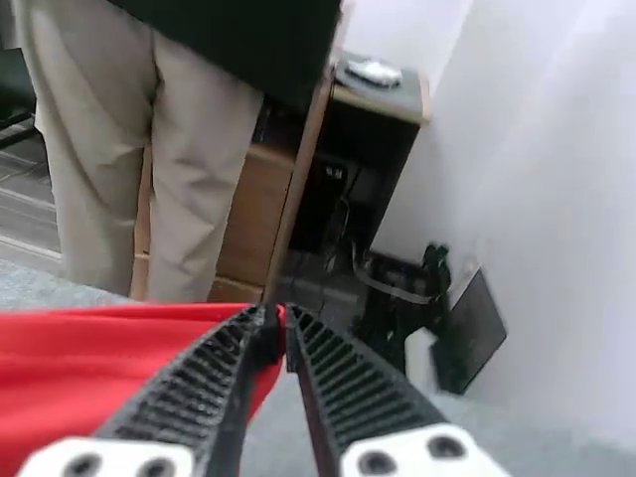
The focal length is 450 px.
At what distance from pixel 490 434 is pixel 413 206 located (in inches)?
39.76

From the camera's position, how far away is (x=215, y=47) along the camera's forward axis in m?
0.609

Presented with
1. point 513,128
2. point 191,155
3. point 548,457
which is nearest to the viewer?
point 548,457

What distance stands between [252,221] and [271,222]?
44mm

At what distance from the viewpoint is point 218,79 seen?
2.144ft

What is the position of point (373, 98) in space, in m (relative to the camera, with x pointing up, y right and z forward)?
(0.314, 0.144, 1.066)

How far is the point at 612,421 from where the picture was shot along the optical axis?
2.061 feet

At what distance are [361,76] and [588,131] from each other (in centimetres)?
53.8

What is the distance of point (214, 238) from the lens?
864mm

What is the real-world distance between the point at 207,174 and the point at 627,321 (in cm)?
67.7

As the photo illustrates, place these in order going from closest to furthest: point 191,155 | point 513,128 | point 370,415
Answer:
point 370,415
point 191,155
point 513,128

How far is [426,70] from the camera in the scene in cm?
127.0

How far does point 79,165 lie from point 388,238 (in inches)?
37.21

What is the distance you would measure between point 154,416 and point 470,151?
4.053 ft

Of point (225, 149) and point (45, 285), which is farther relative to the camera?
point (225, 149)

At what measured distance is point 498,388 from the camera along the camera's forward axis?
0.925m

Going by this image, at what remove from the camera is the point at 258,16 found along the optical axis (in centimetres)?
59.2

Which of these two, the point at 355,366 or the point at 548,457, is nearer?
the point at 355,366

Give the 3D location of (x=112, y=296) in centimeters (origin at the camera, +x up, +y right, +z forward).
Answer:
(-6.3, -19.5, 44.2)

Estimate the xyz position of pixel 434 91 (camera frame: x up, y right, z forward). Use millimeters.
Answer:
(377, 330, 1219)

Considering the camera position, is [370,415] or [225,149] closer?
[370,415]

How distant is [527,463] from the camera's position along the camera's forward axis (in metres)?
0.383

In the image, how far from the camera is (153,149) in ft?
2.519
